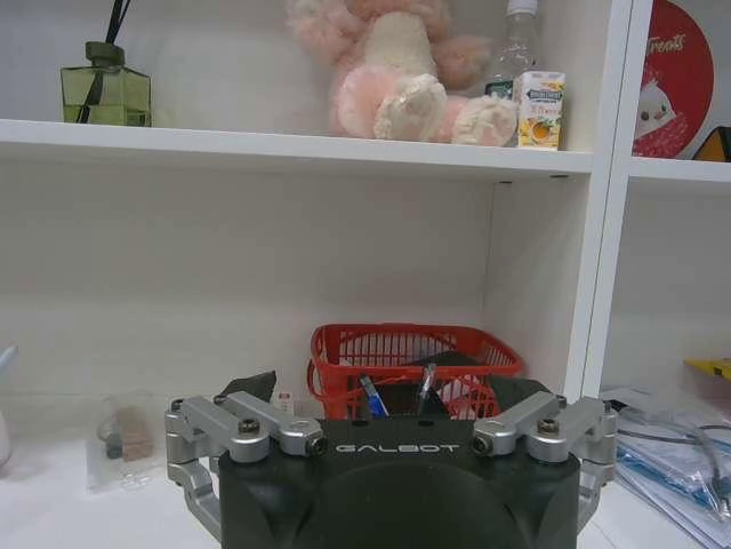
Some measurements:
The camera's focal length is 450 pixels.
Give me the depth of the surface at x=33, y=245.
Estimated at 61 cm.
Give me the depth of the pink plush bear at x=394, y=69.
Estimated at 42 cm.
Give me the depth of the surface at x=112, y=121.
Estimated at 52 cm.
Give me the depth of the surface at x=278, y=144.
Estimated at 38 cm.
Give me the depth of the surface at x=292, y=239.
Estimated at 63 cm.
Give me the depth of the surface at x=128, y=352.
Estimated at 64 cm.
